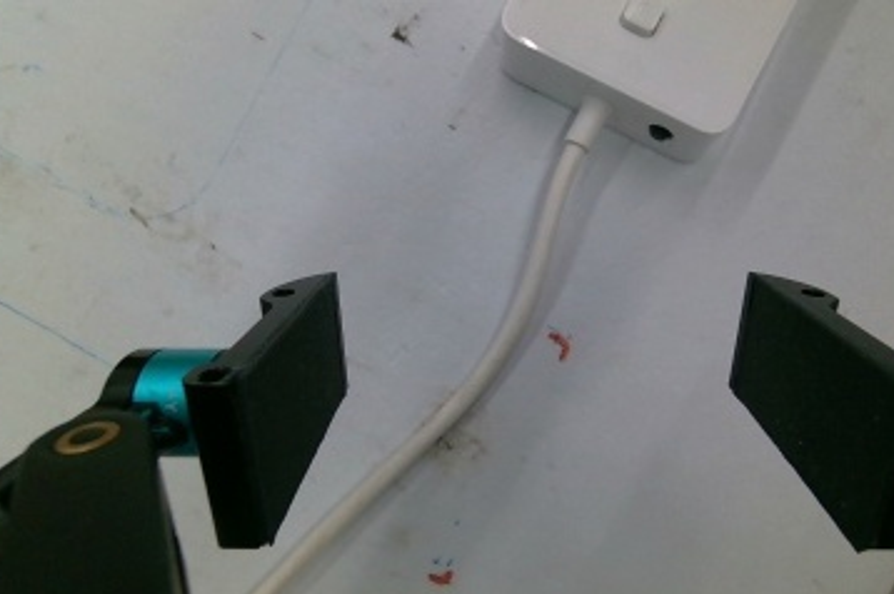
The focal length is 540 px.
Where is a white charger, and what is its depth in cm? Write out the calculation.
Location: (665, 56)
Opposite edges: (518, 81), (755, 81)
Span in the image = 755 - 518 = 237 px
True span ≈ 8.2 cm
Depth = focal length × true span / span in the image = 540 × 8.2 / 237 = 18.7 cm
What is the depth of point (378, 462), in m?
0.20
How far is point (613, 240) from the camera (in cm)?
20.5
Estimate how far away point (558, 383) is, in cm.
20.3
